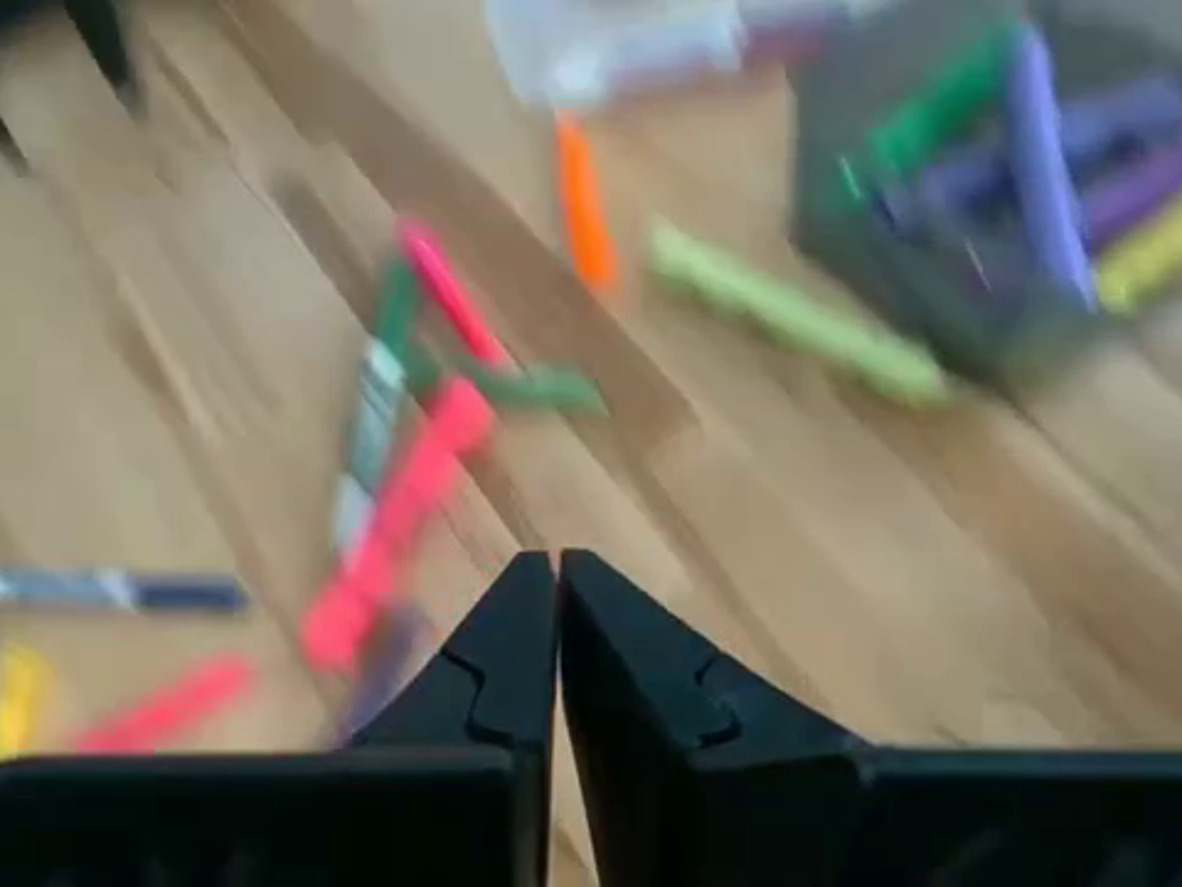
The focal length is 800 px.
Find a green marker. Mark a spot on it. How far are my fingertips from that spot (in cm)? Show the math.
Where the fingertips would meet: at (564, 580), depth ≈ 10.9 cm
Green marker: at (890, 360), depth ≈ 29.4 cm
Forward = object depth - fingertip depth = 29.4 - 10.9 = 18.5 cm
Right of the fingertips ≈ 13.9 cm
Down from the fingertips ≈ -5.0 cm
Distance = √(forward² + right² + down²) = √(18.5² + 13.9² + (-5.0)²) = 23.7 cm
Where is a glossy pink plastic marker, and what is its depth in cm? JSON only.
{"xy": [429, 259], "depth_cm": 36.3}
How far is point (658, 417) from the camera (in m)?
0.318
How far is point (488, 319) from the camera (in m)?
0.351
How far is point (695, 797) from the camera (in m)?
0.054
